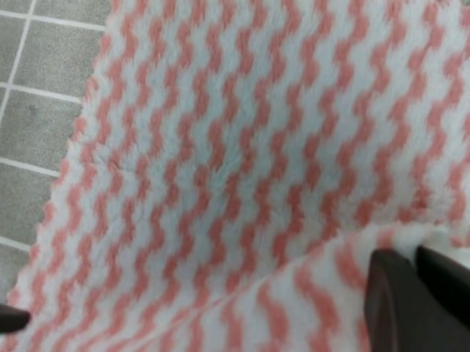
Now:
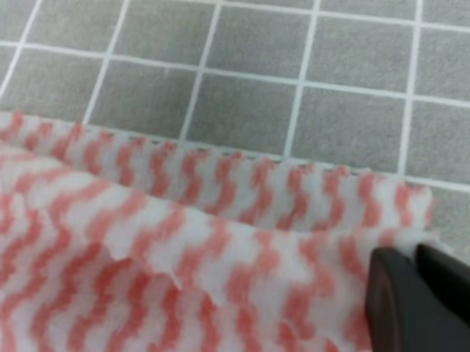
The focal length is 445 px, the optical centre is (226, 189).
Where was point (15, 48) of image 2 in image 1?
out of view
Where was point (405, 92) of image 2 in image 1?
out of view
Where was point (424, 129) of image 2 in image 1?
out of view
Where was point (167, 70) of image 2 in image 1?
out of view
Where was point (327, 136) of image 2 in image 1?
out of view
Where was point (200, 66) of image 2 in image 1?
out of view
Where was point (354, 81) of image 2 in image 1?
out of view
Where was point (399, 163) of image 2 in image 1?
out of view
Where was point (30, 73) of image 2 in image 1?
out of view
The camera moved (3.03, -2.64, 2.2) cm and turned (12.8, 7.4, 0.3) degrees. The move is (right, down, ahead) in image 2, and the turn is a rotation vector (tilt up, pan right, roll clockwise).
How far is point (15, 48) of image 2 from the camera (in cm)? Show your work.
In image 1: out of view, so can't triangulate
Estimated depth ≈ 23.2 cm
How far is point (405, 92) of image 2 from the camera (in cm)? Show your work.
In image 1: out of view, so can't triangulate
Estimated depth ≈ 20.2 cm
